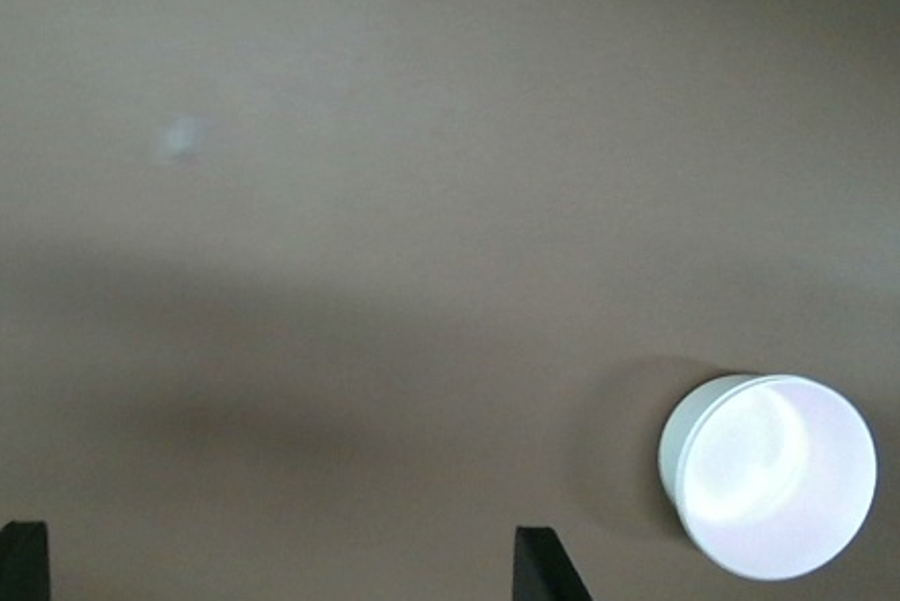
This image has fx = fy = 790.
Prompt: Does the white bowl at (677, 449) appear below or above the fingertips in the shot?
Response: above

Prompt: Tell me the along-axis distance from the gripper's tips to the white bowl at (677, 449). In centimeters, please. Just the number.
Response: 30.3

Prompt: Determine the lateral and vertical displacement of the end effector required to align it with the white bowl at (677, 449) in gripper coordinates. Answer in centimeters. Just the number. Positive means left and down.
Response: -21.6, 8.9

